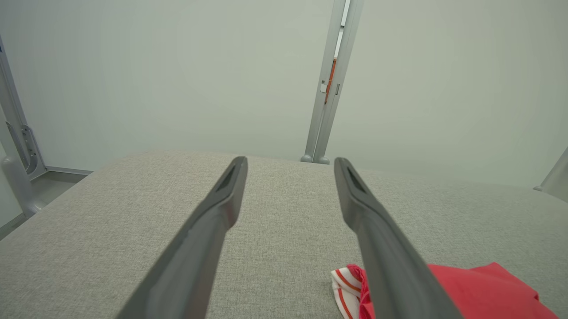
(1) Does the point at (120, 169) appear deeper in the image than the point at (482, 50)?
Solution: no
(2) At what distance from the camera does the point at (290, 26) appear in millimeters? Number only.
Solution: 620
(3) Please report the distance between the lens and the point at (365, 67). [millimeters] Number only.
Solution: 667
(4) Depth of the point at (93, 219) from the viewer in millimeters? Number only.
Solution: 264
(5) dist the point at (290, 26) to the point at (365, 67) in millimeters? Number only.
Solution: 256
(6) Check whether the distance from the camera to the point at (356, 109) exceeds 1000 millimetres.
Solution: no
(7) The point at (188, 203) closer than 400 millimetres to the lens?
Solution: yes
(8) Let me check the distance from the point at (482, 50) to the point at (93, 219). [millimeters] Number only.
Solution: 1021
